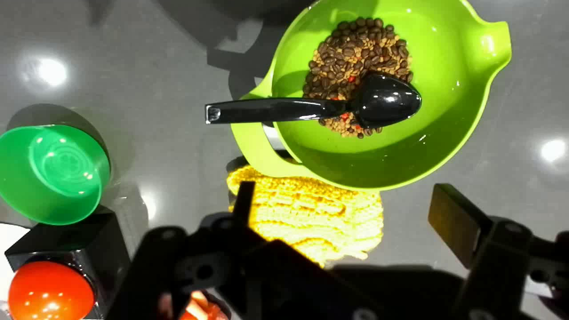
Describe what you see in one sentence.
A black gripper is over a shiny grey surface with a lime green bowl containing brown beans and a black spoon, a smaller green bowl, a yellow knitted cloth, and a shiny red-orange object at the lower left.
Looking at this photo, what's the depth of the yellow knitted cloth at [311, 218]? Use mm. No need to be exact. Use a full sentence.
The yellow knitted cloth at [311, 218] is at a depth of 367 mm.
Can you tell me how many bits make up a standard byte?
Eight bits
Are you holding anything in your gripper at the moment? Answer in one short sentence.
No, nothing appears to be held between the gripper's jaws.
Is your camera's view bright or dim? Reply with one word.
Bright
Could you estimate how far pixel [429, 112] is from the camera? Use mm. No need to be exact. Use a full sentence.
The camera depth at pixel [429, 112] is 370 mm.
